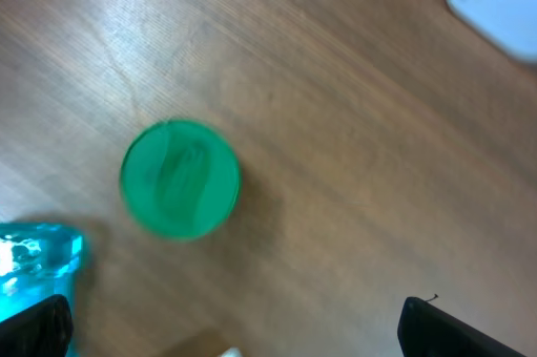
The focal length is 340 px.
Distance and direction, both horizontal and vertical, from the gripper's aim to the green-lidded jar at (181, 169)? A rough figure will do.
1 inch left and 0 inches up, then it's aligned.
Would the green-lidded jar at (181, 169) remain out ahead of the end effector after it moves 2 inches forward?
Yep
